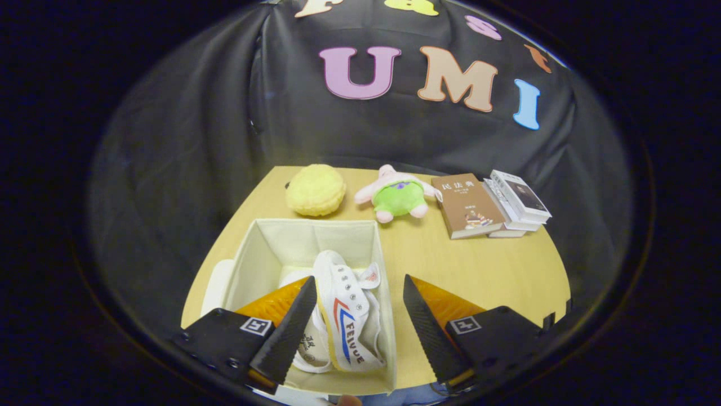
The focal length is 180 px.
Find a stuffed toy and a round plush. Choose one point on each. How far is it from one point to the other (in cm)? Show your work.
Stuffed toy: pixel (399, 194), depth ≈ 45.5 cm
Round plush: pixel (315, 190), depth ≈ 45.8 cm
Gap in the image plane ≈ 21.1 cm
Depth gap = 45.8 - 45.5 = 0.3 cm
Total distance = sqrt(gap in the image plane^2 + depth gap^2) = sqrt(21.1^2 + 0.3^2) = 21.1 cm
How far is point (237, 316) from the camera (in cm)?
6.4
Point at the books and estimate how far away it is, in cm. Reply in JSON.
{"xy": [490, 204], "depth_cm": 47.5}
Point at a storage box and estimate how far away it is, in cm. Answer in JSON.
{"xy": [315, 248], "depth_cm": 31.6}
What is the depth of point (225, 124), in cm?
55.7
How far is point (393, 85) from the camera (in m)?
0.588
